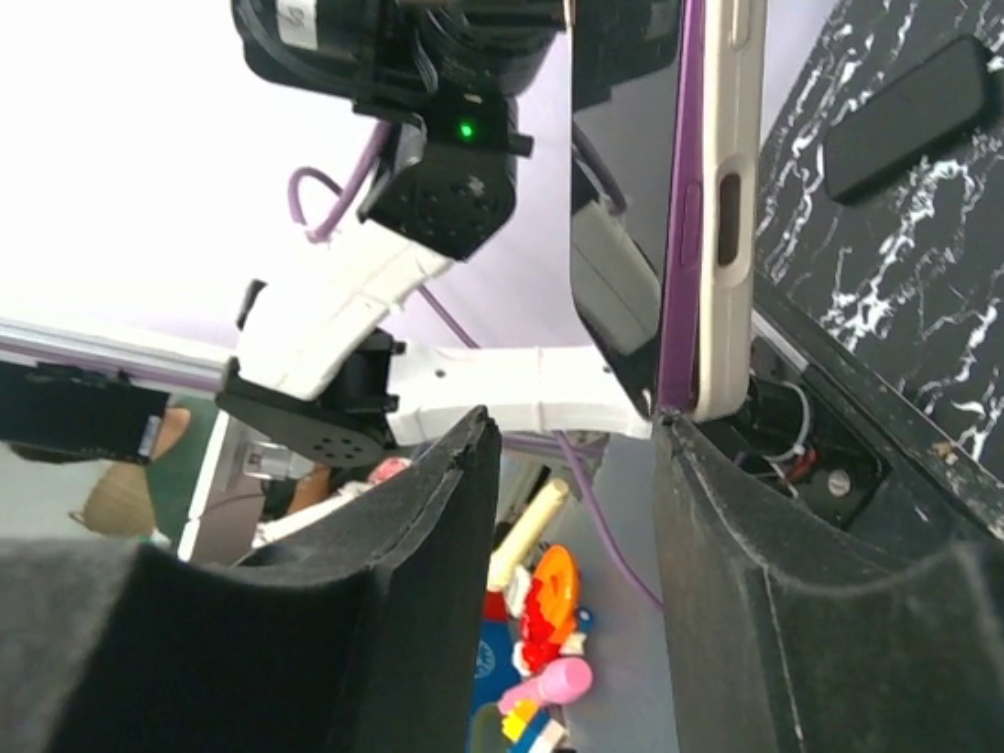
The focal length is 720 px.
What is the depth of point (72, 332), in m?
0.69
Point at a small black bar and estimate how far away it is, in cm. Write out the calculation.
Pixel: (911, 116)
Endpoints: (824, 172), (1000, 66)
Apparent size = sqrt((1000 - 824)^2 + (172 - 66)^2) = 205 px
Real size: about 15.7 cm
Depth = focal length * real size / apparent size = 720 * 15.7 / 205 = 55.1 cm
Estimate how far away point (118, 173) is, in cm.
65.1
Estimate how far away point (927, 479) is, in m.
0.48
